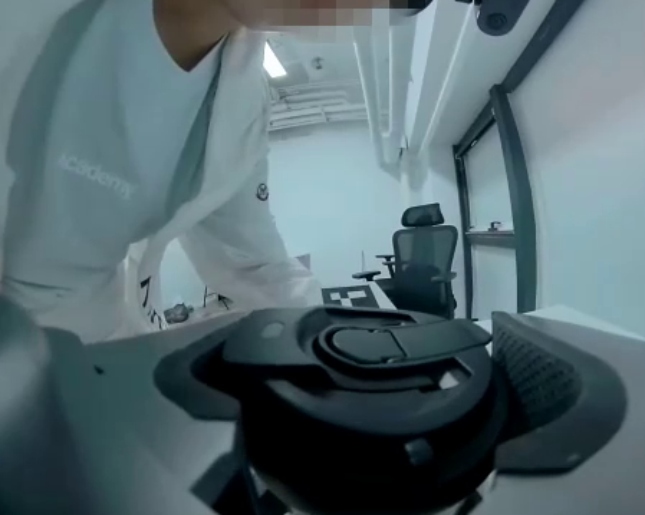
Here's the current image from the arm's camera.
Pick the nearer of the spot at pixel column 444, row 93 and the spot at pixel column 453, row 155. the spot at pixel column 444, row 93
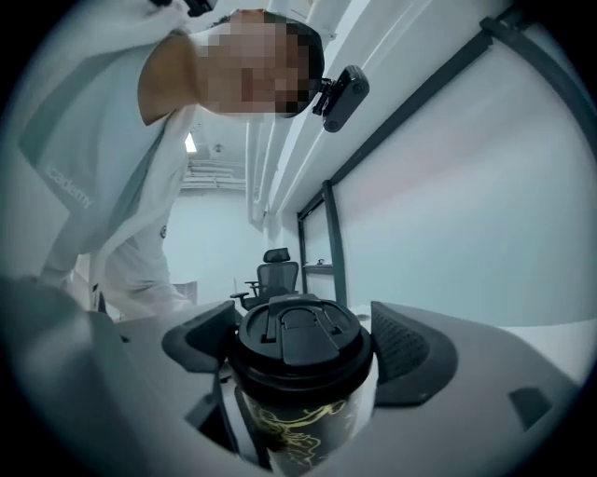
Pick the nearer of the spot at pixel column 179, row 233 and the spot at pixel column 322, row 255. the spot at pixel column 322, row 255
